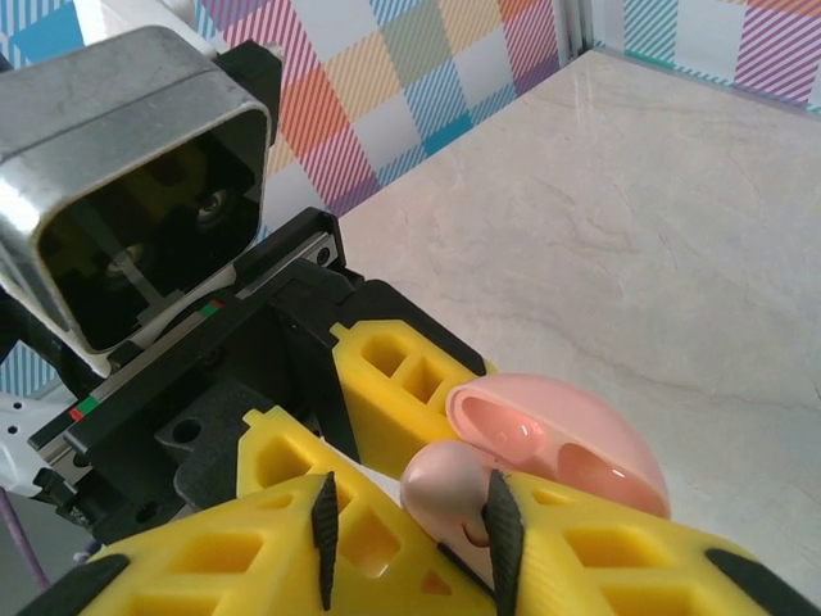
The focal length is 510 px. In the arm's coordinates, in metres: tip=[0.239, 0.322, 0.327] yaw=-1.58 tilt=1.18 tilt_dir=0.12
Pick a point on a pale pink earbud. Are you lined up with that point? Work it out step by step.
Pale pink earbud: pixel (444, 496)
Where the gripper would land if lowered vertically: (431, 521)
Error right in the picture: about 0.005 m
Error up in the picture: about 0.003 m
Picture right, in the arm's axes = (cos(yaw), sin(yaw)) = (cos(-1.58), sin(-1.58)) = (-0.009, -1.000)
Picture up, in the arm's axes = (-sin(yaw), cos(yaw)) = (1.000, -0.009)
Move = error right * picture right + error up * picture up = 0.005 * (-0.009, -1.000) + 0.003 * (1.000, -0.009) = (0.003, -0.005) m
Goal = tip + move = (0.239, 0.322) + (0.003, -0.005) = (0.242, 0.317) m
Length of the move = sqrt(0.003^2 + (-0.005)^2) = 0.006 m
Lined up (within 0.02 m)? 0.006 < 0.02, so yes
